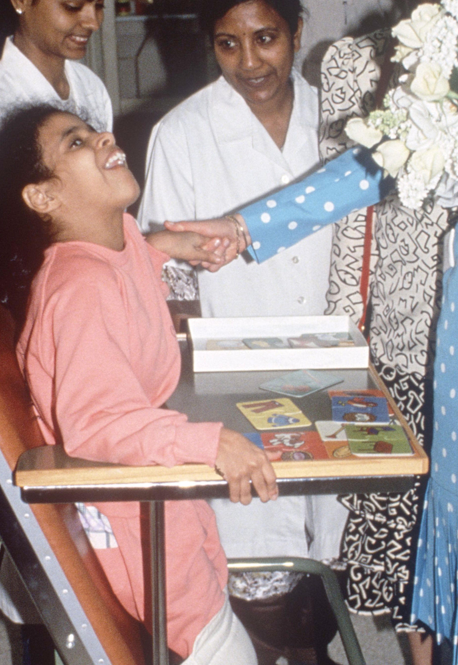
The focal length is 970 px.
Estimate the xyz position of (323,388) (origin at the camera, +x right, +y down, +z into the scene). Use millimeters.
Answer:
(135, 80, 1373)

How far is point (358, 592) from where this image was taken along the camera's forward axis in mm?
1974

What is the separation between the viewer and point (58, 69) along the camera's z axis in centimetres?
213

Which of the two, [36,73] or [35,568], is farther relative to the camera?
[36,73]

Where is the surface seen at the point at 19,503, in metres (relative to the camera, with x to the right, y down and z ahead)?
(-0.26, 0.21, 1.22)

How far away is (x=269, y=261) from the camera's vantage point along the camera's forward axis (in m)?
2.19

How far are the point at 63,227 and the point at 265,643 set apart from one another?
1.27 meters

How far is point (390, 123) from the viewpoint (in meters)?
1.28

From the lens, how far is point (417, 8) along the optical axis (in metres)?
1.35

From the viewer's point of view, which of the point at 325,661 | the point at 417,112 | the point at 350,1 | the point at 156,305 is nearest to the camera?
the point at 417,112

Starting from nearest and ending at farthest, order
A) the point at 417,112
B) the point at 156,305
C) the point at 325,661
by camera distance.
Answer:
the point at 417,112
the point at 156,305
the point at 325,661

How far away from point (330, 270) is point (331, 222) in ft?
1.18

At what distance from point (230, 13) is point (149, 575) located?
3.94ft

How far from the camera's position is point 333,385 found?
1.38 meters

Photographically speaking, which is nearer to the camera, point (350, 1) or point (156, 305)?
point (156, 305)

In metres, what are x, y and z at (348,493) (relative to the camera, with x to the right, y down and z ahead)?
(0.19, 0.26, 1.53)

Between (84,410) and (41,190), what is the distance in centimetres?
37

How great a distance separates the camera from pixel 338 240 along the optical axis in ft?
6.74

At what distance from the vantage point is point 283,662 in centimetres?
231

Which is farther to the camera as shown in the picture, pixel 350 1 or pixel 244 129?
pixel 350 1

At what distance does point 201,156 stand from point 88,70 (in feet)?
1.78

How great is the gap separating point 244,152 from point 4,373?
1009mm

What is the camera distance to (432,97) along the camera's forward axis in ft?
3.97
